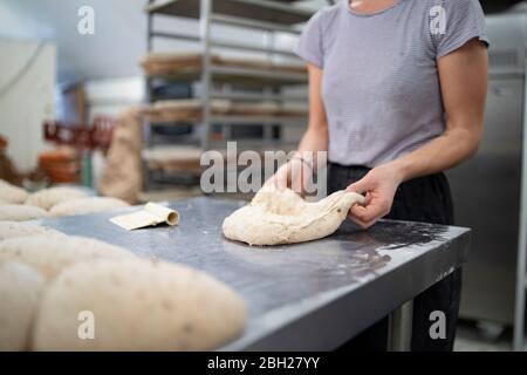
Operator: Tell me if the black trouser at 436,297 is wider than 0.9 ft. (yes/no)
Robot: Yes
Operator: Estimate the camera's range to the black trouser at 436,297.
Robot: 6.3 ft
